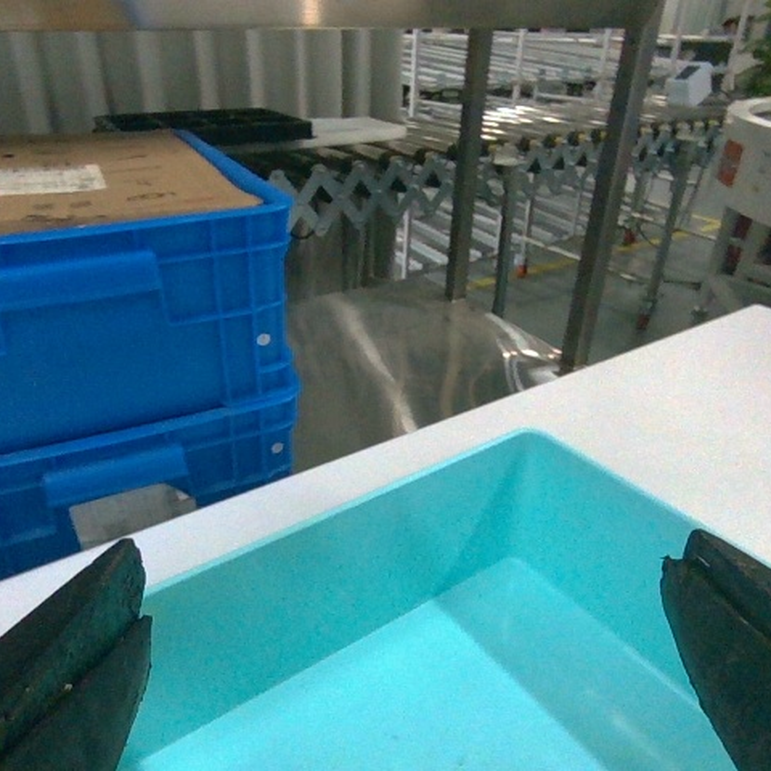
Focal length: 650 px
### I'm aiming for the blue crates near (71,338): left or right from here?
left

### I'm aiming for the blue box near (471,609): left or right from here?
right

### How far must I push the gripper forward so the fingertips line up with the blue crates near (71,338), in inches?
roughly 13.4 inches

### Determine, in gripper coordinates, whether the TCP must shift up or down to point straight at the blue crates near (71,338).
down

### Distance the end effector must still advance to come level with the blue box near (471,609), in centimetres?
roughly 20.8 centimetres

